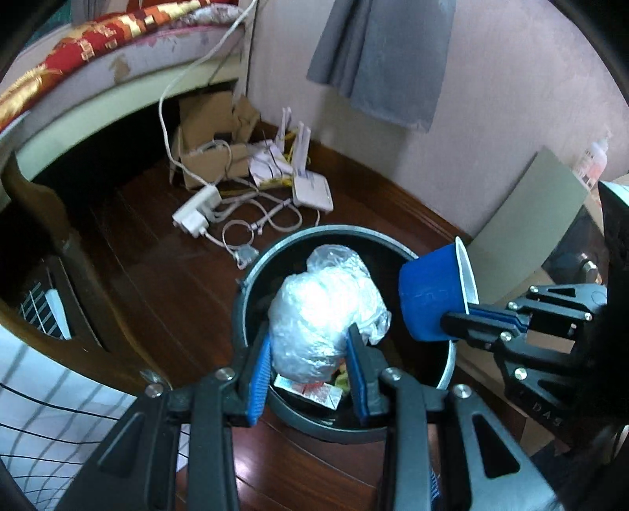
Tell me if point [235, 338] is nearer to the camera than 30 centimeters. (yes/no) Yes.
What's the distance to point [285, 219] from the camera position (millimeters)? 608 millimeters or so.
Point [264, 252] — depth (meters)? Approximately 0.250 meters.
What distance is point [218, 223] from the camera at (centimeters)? I'd estimate 56.3 centimeters.
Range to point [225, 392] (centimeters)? Close to 7.0 centimeters.
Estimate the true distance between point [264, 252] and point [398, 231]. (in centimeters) Best guess: 52.1 centimeters.
